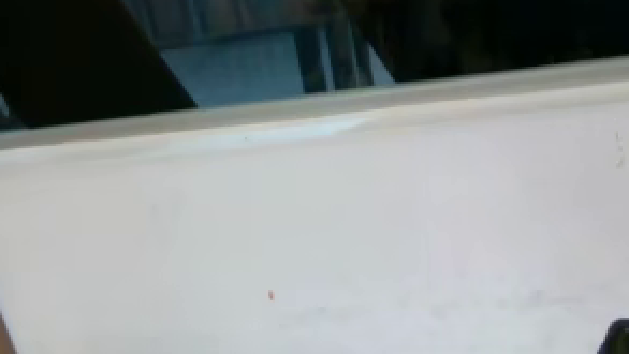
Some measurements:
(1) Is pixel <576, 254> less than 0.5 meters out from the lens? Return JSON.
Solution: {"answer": false}
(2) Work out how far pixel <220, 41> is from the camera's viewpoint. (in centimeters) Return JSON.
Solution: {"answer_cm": 75.2}
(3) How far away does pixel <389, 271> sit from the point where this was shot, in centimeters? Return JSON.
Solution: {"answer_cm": 74.6}
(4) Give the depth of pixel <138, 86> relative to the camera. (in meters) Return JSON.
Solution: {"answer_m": 0.785}
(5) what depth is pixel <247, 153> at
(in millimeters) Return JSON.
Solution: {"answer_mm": 712}
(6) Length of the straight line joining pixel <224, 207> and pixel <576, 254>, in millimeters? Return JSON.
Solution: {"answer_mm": 355}
